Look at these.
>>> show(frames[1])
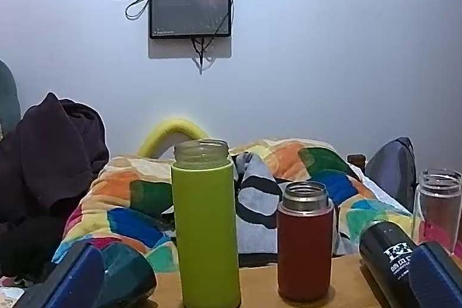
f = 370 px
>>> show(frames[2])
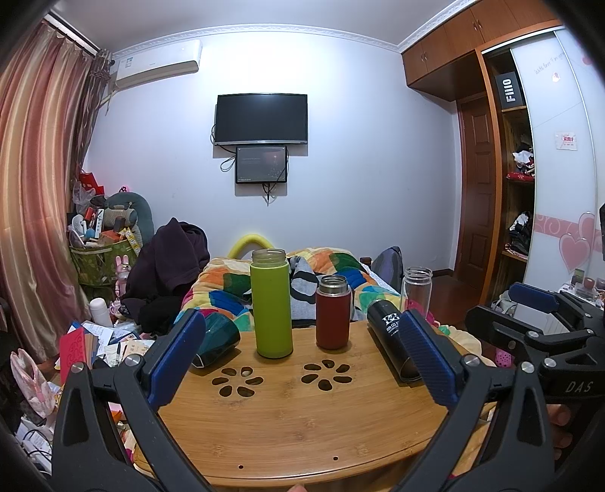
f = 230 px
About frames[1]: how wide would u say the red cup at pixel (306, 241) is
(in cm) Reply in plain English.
Maybe 6.0 cm.
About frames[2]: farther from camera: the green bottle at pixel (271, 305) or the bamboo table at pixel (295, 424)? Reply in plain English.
Farther: the green bottle
